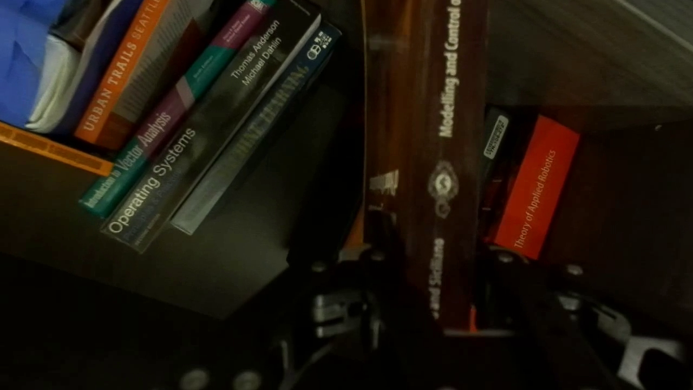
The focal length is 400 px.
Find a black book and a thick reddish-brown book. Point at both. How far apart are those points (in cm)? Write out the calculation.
Black book: pixel (145, 210), depth ≈ 30.9 cm
Thick reddish-brown book: pixel (424, 34), depth ≈ 12.0 cm
Difference in the image plane ≈ 19.0 cm
Depth difference = 30.9 - 12.0 = 18.9 cm
Total distance = √(difference in the image plane² + depth difference²) = √(19.0² + 18.9²) = 26.8 cm
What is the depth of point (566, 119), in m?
0.370
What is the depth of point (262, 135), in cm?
34.7
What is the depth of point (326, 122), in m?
0.515
